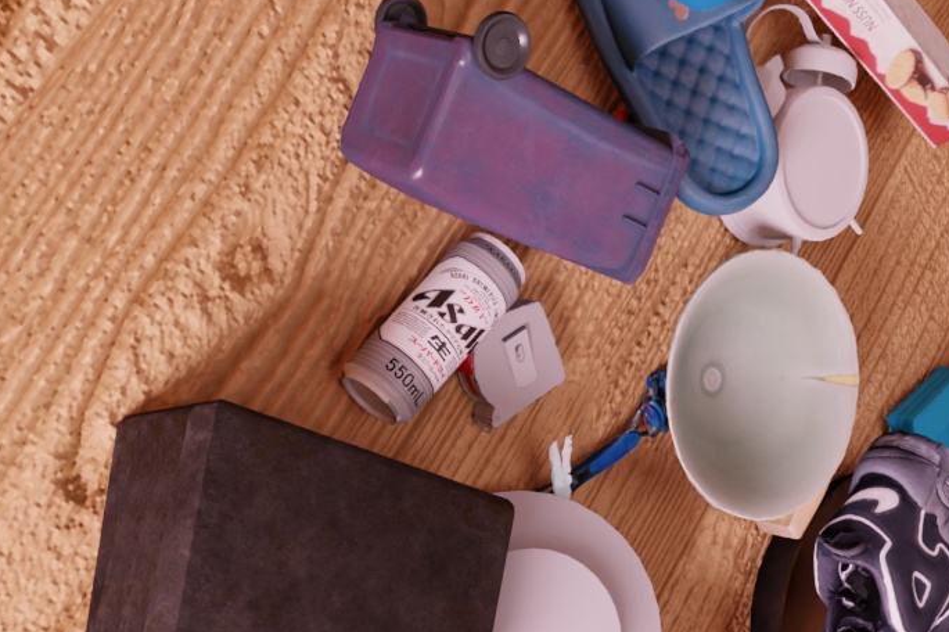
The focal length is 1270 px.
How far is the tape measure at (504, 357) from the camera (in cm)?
71.5
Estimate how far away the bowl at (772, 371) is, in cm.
82.2
